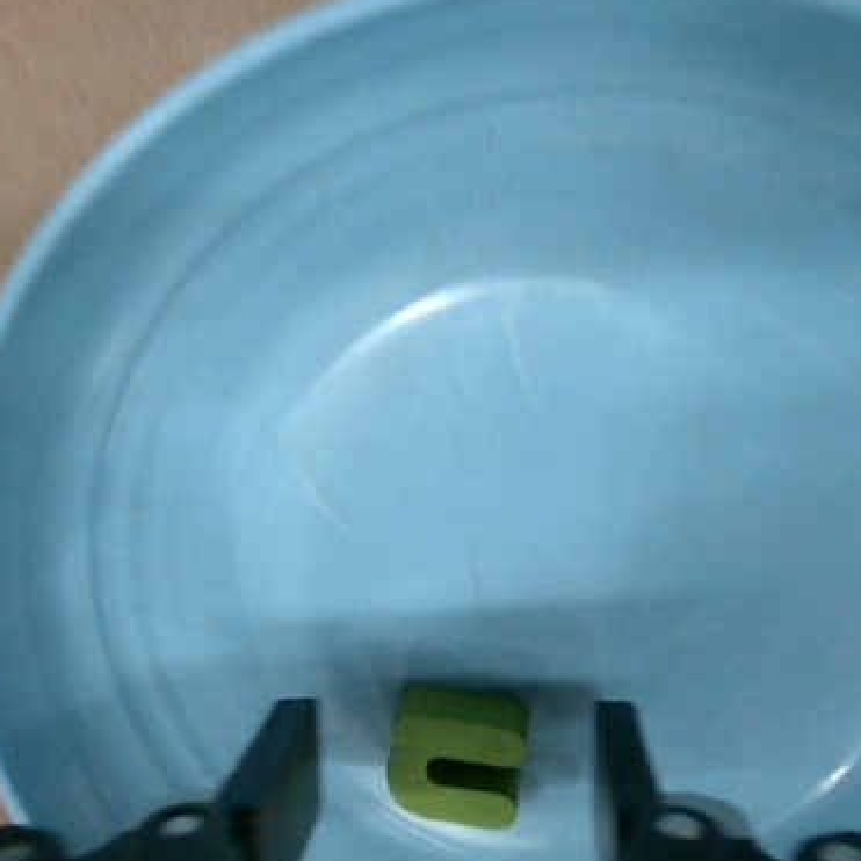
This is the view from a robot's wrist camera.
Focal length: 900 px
Question: Tell me the up/down offset of the medium blue plate at [688, 223] relative to the end effector's line of sight in the wrist image. (Unit: centimetres) Just the number. Use signs: + is down.
Answer: -9.7

Question: For the medium blue plate at [688, 223], what's the left/right correction for the gripper in centimetres? Just the number. Use signs: + is left.
Answer: -3.7

